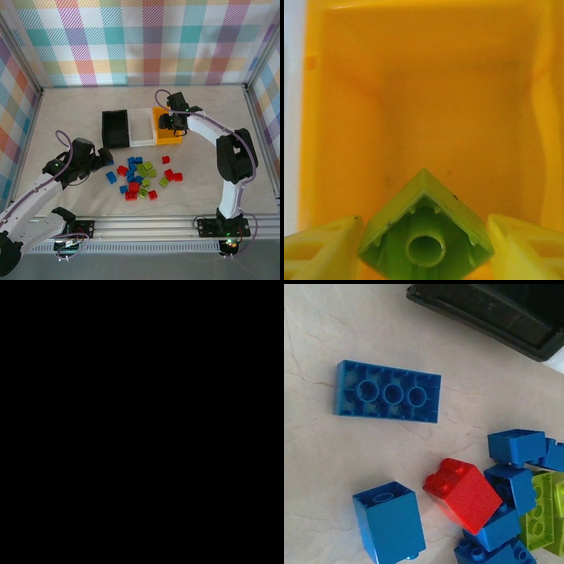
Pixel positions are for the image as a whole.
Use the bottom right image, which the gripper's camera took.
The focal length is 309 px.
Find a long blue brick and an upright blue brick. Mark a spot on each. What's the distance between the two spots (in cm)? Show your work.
Long blue brick: pixel (387, 391), depth ≈ 19.1 cm
Upright blue brick: pixel (388, 525), depth ≈ 17.9 cm
Gap in the image plane ≈ 7.9 cm
Depth gap = 19.1 - 17.9 = 1.2 cm
Total distance = √(gap in the image plane² + depth gap²) = √(7.9² + 1.2²) = 8.0 cm
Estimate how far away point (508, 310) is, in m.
0.202
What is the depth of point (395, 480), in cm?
21.4
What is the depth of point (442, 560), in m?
0.233
